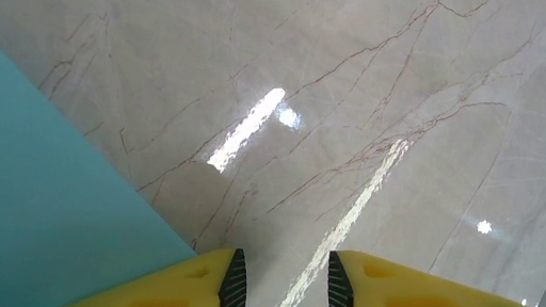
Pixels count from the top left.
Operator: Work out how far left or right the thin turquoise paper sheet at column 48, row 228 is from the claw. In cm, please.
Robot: left 4.1 cm
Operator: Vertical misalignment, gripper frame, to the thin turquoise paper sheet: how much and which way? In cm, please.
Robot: up 2.3 cm
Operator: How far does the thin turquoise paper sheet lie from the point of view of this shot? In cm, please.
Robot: 7.1 cm
